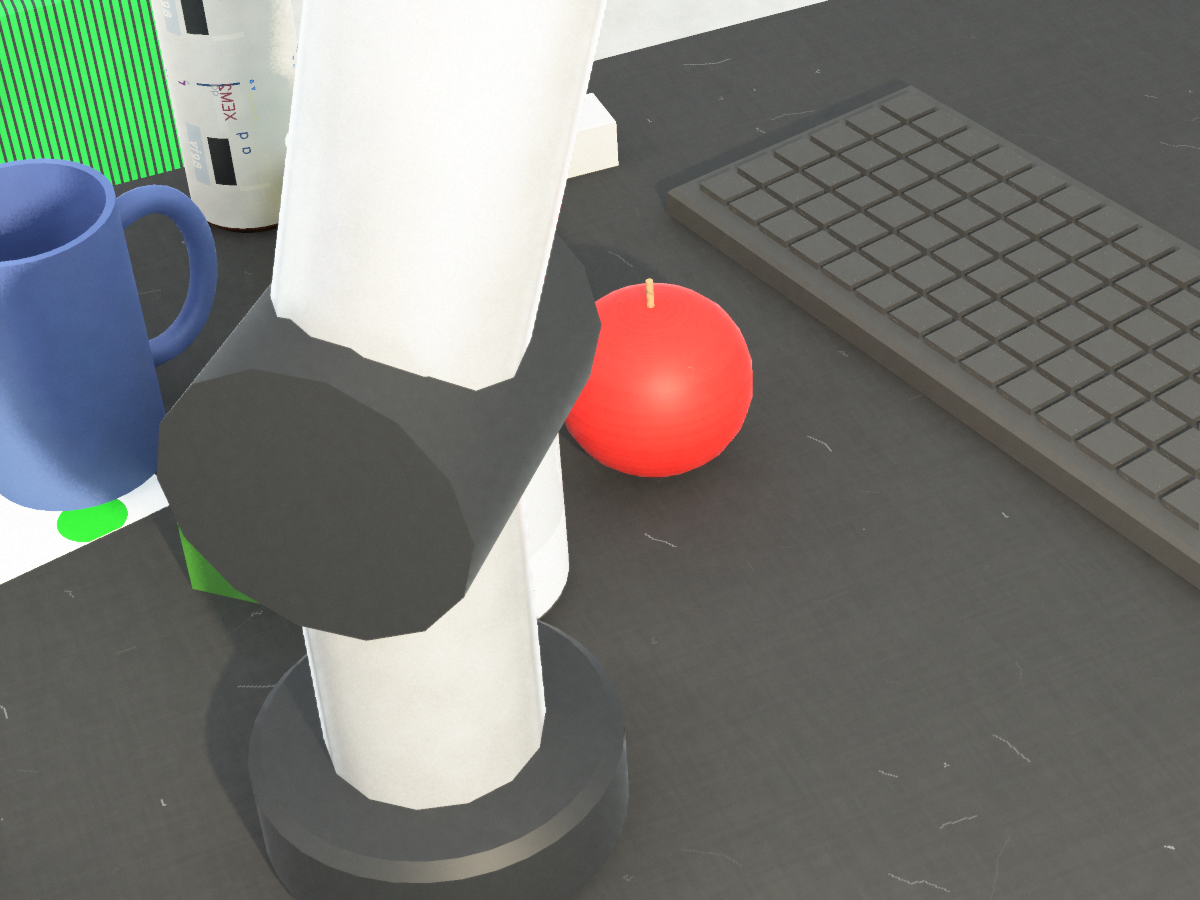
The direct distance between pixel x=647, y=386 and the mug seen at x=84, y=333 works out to 7.3 inches.
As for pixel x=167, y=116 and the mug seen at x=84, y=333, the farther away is pixel x=167, y=116.
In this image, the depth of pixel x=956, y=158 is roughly 34.1 inches.
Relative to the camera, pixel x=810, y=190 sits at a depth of 33.6 inches.
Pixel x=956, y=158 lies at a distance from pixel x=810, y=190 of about 2.5 inches.
